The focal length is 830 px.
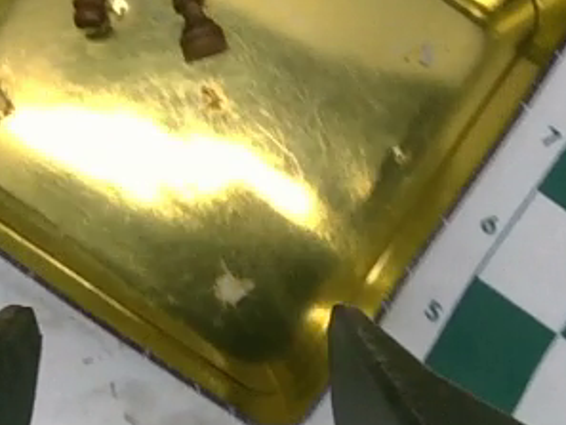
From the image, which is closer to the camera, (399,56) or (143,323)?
(143,323)

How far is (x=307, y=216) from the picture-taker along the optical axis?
287mm

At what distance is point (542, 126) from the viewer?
0.974 feet

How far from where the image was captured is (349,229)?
0.288 metres

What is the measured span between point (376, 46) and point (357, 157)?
0.127ft

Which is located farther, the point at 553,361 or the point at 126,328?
the point at 553,361

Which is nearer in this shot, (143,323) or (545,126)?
(143,323)

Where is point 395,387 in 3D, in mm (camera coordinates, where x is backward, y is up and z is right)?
(-103, -22, 14)

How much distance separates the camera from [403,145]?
289mm

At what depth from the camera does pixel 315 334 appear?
28.5 centimetres

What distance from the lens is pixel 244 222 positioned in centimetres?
28.5

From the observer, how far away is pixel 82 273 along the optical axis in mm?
273

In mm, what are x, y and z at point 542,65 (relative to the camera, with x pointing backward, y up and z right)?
(-248, 43, 75)

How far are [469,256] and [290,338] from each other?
69 millimetres

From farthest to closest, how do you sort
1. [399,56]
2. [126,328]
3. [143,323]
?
1. [399,56]
2. [143,323]
3. [126,328]

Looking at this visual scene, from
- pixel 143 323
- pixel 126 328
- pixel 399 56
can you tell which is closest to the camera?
pixel 126 328

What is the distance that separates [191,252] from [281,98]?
0.201 feet

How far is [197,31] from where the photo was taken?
0.881 feet

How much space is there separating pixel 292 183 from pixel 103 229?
0.219ft

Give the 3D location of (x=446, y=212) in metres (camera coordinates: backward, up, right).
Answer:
(-0.242, 0.000, 0.047)

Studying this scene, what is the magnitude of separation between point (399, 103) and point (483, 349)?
3.58 inches

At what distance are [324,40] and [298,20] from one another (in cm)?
1.2

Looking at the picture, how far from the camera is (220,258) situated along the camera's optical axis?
0.284m
